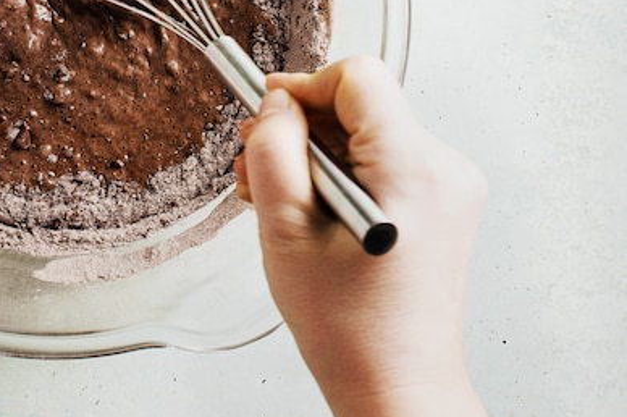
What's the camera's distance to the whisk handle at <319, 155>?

Roughly 51.4 centimeters.

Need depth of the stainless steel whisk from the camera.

About 55.5 centimeters.

